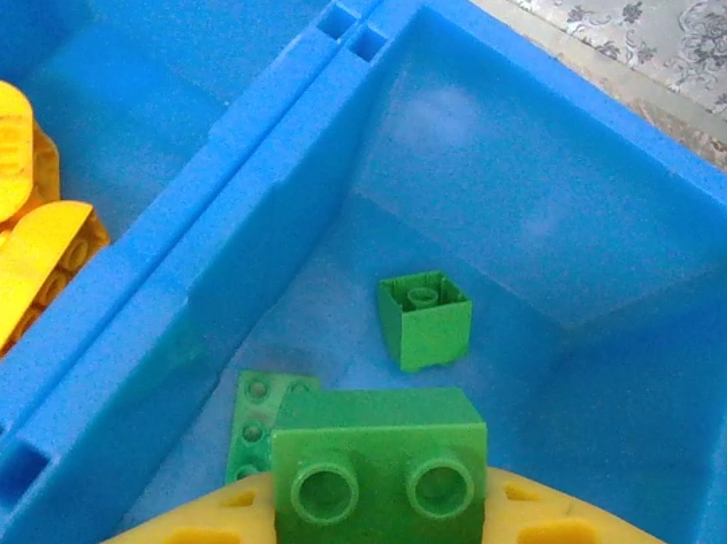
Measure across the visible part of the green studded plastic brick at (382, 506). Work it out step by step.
Actual span ≈ 3.0 cm
Edge pixels: (276, 509), (483, 504)
Apparent span = sqrt((483 - 276)^2 + (509 - 504)^2) = 207 px
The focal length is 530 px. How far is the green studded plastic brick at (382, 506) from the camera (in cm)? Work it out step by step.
Depth = focal length * actual span / apparent span = 530 * 3.0 / 207 = 7.7 cm
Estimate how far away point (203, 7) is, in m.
0.207
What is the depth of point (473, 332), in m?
0.246
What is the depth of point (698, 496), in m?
0.131
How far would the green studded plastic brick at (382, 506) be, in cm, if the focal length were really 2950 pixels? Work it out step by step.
Depth = focal length * actual span / apparent span = 2950 * 3.0 / 207 = 42.8 cm
